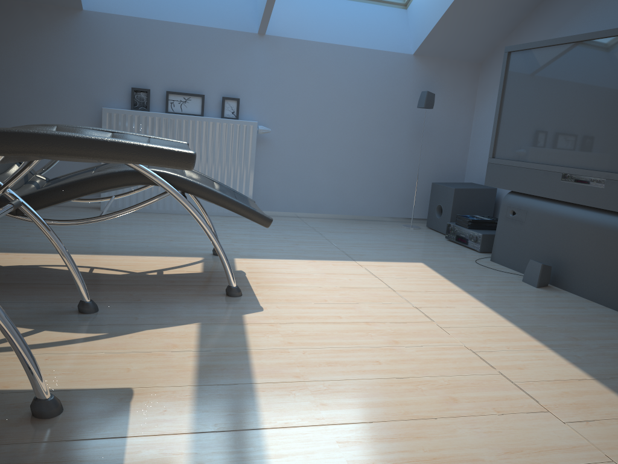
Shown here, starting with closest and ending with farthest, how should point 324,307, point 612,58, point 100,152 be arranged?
point 100,152
point 324,307
point 612,58

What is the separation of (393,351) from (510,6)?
3353 millimetres

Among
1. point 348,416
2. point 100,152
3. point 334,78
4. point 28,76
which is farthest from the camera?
point 334,78

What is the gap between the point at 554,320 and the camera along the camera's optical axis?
2513 mm

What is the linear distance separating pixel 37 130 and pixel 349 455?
110 cm

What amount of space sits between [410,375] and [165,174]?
1313 millimetres

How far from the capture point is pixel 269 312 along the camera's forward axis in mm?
2273

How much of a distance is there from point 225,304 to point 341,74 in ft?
9.54

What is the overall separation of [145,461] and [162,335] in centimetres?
74

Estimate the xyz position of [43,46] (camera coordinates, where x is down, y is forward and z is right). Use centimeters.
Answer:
(-139, 400, -199)

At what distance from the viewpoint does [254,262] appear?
3.08 meters

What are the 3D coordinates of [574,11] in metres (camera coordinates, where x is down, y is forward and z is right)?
(-1.57, 3.80, 1.88)

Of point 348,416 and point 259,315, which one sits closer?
point 348,416

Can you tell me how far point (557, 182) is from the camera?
3199 mm

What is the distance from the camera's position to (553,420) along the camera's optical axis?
1580 millimetres

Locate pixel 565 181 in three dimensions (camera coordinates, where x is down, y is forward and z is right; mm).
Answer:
(-296, 3142, 1504)

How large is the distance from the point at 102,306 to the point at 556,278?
97.7 inches

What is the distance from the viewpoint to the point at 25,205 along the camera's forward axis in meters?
1.96

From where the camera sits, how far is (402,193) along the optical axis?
4978mm

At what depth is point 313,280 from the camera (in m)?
2.83

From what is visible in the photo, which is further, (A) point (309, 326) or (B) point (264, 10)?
(B) point (264, 10)

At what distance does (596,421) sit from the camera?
5.24 ft
